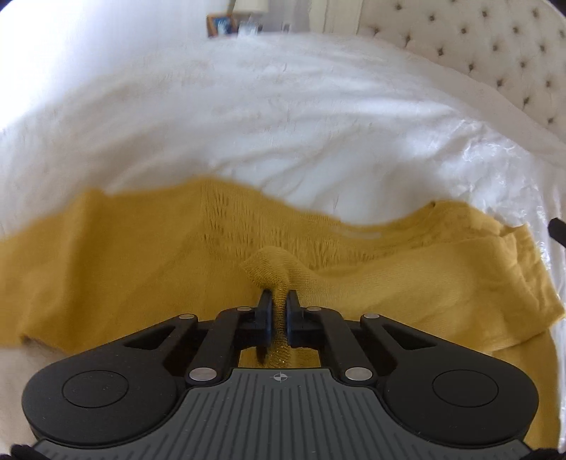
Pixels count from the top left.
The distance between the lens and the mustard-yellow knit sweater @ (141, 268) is 16 cm.
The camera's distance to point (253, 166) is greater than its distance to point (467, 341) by 10 cm.
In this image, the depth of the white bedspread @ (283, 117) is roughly 31 cm.
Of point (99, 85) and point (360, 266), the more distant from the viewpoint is point (99, 85).
